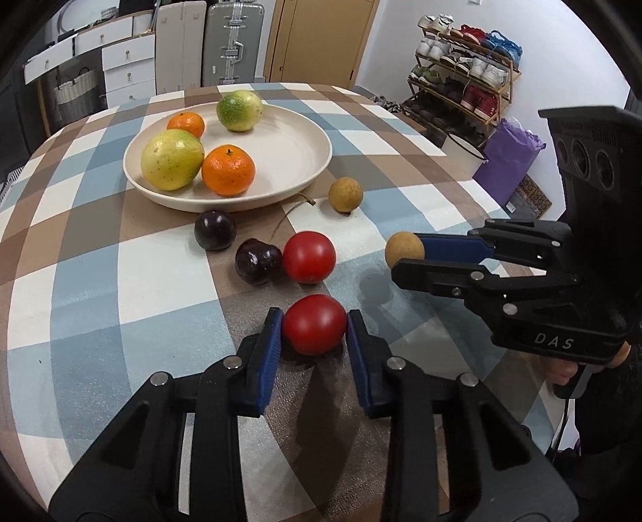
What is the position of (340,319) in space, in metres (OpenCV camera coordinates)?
(0.013, 0.032, 0.117)

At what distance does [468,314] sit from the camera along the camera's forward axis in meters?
0.179

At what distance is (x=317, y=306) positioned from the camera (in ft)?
0.383

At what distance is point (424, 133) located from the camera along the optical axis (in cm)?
150.7

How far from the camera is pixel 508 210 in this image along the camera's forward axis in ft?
4.176

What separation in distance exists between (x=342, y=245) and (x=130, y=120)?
40.9cm

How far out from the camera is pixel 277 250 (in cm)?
15.8

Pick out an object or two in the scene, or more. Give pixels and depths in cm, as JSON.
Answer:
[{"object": "shoe rack", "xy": [466, 76], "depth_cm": 108.0}, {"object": "purple bag", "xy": [510, 161], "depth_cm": 103.7}, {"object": "red tomato", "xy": [314, 324], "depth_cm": 11.1}, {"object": "cream plate", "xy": [289, 149], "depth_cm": 26.7}]

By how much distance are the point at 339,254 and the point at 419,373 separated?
0.131 metres

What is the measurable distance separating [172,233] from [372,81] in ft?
9.031

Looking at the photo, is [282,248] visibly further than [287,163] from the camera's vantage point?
No

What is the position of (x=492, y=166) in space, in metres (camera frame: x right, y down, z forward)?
(1.089, -0.520, 1.148)

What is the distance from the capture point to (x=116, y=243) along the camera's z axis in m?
0.155

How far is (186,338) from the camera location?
130 millimetres

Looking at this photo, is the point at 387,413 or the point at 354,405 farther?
the point at 354,405

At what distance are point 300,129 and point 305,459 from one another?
0.321m

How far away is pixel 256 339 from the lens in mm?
93

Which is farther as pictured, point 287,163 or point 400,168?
point 400,168
